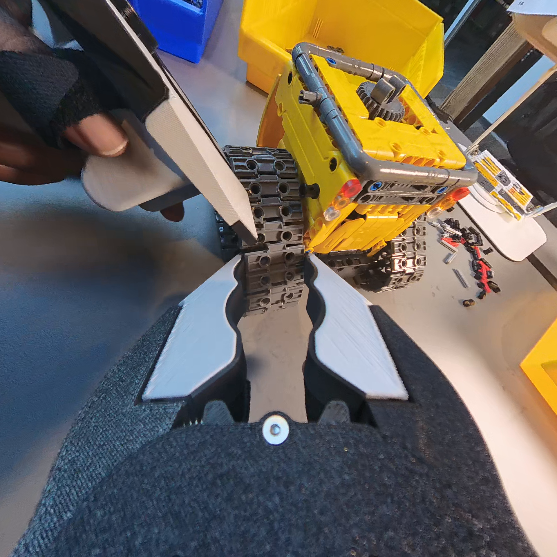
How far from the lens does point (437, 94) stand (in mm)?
2770

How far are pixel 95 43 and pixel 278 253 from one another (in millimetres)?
102

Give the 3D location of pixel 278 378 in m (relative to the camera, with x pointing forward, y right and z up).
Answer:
(0.159, 0.000, -0.068)

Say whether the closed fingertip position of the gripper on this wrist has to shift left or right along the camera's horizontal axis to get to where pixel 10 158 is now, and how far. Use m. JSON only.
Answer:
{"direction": "left", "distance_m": 0.126}

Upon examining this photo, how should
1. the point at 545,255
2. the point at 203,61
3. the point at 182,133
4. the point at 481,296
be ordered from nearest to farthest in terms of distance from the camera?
1. the point at 182,133
2. the point at 481,296
3. the point at 203,61
4. the point at 545,255

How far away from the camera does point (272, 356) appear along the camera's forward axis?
16.4cm

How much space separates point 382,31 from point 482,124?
349.0 cm

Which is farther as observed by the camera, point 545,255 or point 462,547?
point 545,255

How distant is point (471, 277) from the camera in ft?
0.913

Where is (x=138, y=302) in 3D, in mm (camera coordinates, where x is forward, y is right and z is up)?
(151, -91, -15)

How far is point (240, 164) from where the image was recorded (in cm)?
12.4

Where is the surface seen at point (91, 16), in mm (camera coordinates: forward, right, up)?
(70, -56, 78)

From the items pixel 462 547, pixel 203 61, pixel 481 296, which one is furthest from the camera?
pixel 203 61

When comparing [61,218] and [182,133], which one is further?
[61,218]

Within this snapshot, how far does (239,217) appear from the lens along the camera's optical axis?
11.2cm

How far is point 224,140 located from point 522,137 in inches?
86.72

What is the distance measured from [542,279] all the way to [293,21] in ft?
1.722

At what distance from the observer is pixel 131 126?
9.7cm

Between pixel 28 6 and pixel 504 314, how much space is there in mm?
424

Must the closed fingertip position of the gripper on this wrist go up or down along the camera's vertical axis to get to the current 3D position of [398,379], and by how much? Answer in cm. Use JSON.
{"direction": "down", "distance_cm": 4.3}

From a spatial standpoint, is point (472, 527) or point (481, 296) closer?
point (472, 527)

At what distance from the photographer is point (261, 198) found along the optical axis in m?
0.127

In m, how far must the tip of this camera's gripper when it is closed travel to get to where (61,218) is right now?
0.149

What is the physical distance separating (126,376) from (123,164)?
3.49 inches

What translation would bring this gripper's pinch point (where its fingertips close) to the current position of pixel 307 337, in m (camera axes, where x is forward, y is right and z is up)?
(0.026, 0.022, -0.059)

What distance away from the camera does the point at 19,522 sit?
0.325 feet

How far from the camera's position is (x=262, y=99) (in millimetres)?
299
